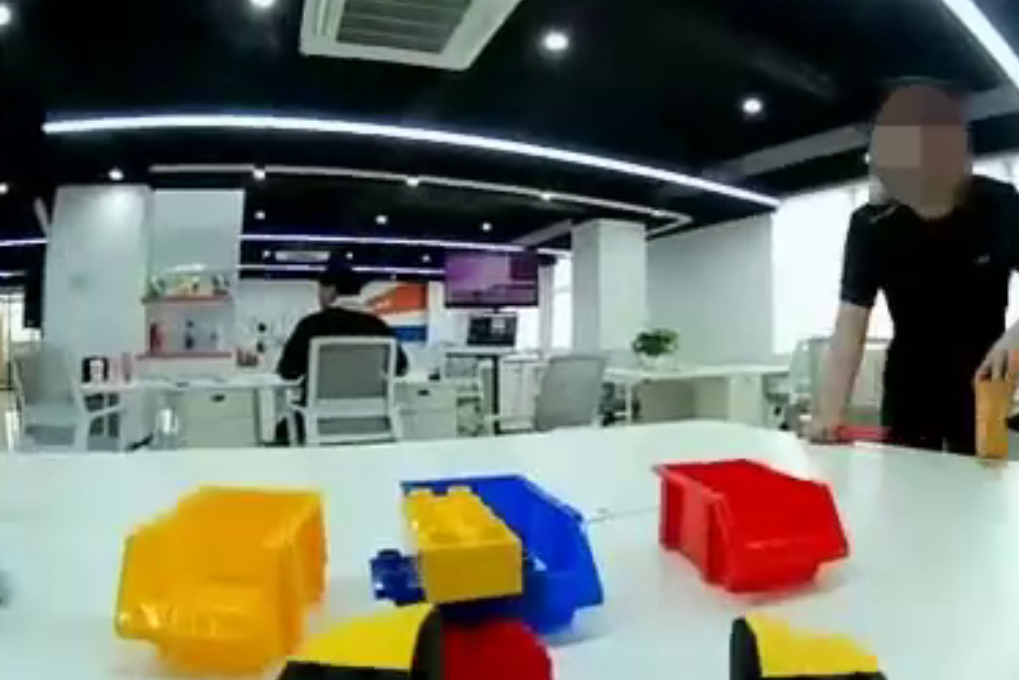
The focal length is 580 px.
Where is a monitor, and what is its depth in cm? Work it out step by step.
Location: (482, 279)
Edges: (446, 279), (536, 279)
Span in the image = 536 - 446 = 90 px
Real span: about 58.9 cm
Depth = focal length * real span / span in the image = 580 * 58.9 / 90 = 379.6 cm
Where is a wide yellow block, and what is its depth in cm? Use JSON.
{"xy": [468, 553], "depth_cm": 17.0}
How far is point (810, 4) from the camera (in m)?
2.552
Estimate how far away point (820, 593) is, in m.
0.403
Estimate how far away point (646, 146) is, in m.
4.714
